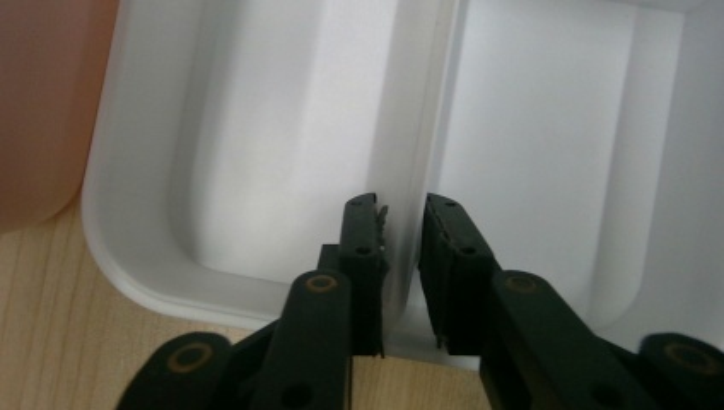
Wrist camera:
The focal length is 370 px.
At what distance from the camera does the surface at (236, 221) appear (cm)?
10.0 centimetres

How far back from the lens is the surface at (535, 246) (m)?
0.103 metres

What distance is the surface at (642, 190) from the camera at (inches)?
4.2 inches

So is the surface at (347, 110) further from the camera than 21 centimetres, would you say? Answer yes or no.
no

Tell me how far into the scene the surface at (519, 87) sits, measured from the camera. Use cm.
10.3 centimetres

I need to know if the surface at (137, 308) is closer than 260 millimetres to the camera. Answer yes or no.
yes

